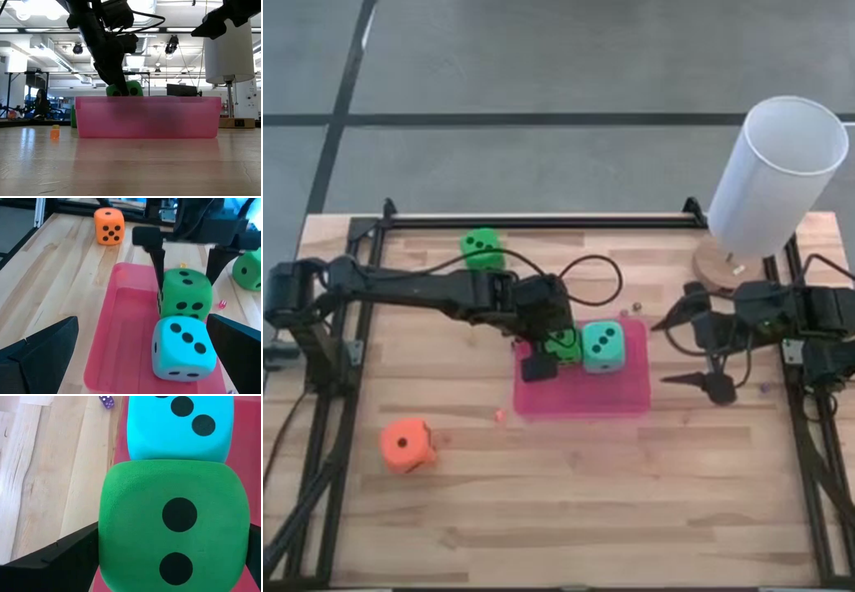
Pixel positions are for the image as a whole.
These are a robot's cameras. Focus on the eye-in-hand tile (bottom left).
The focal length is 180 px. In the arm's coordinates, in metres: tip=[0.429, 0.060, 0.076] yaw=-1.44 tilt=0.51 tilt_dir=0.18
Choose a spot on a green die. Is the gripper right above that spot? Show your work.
Green die: pixel (174, 526)
Spot straight below the gripper: (171, 526)
Error right in the picture ~ 0.000 m
Error up in the picture ~ 0.000 m
Picture right, in the arm's axes = (cos(yaw), sin(yaw)) = (cos(-1.44), sin(-1.44)) = (0.130, -0.991)
Picture up, in the arm's axes = (-sin(yaw), cos(yaw)) = (0.991, 0.130)
Move = error right * picture right + error up * picture up = 0.000 * (0.130, -0.991) + 0.000 * (0.991, 0.130) = (0.000, 0.000) m
Target = tip + move = (0.429, 0.060) + (0.000, 0.000) = (0.429, 0.060) m
Distance to move = sqrt(0.000**2 + 0.000**2) = 0.000 m
Lined up (within 0.02 m)? 0.000 < 0.02, so yes
